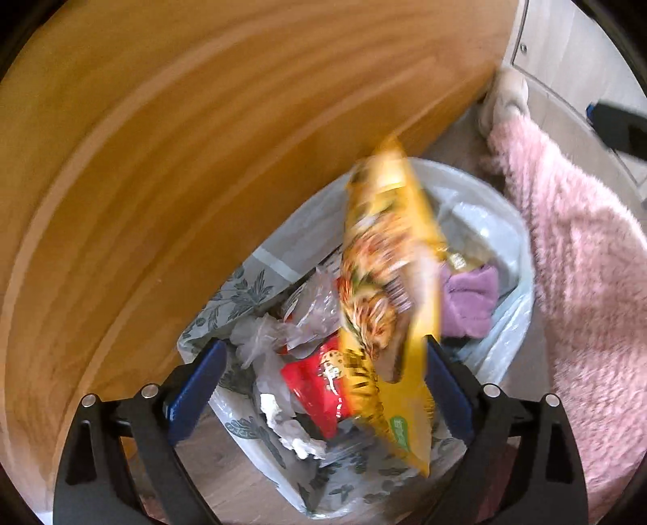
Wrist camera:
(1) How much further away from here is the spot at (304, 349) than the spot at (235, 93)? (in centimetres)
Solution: 12.0cm
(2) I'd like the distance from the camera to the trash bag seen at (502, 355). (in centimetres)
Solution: 14.7cm
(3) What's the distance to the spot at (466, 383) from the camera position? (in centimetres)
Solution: 7.3cm
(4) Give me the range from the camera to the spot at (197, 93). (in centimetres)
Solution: 6.7cm
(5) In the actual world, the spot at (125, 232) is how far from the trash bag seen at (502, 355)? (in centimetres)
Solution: 24.8cm
